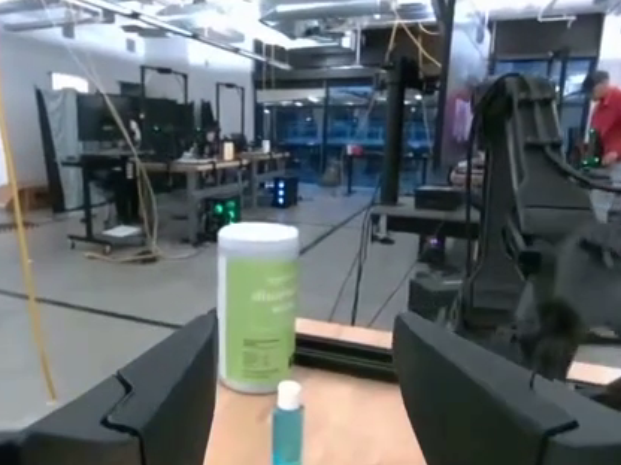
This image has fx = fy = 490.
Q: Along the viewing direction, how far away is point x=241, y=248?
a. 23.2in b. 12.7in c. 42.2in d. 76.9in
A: a. 23.2in
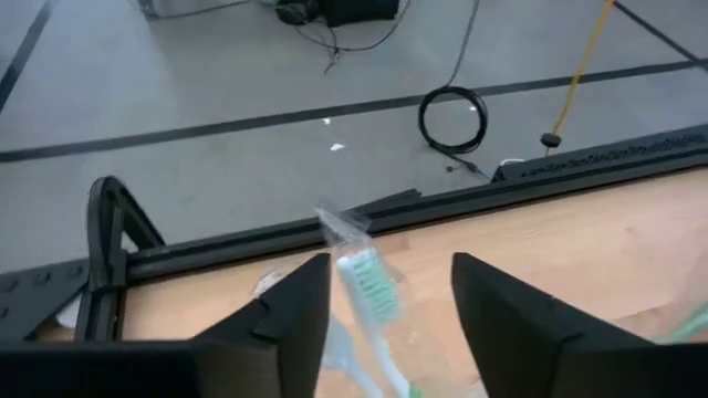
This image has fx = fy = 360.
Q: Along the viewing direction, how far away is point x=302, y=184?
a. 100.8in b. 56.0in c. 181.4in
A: b. 56.0in
